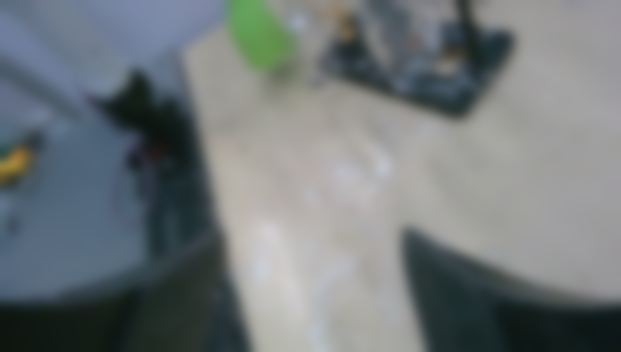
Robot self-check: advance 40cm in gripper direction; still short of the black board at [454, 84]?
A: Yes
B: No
B

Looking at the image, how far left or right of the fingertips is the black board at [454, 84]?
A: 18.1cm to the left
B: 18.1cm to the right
B

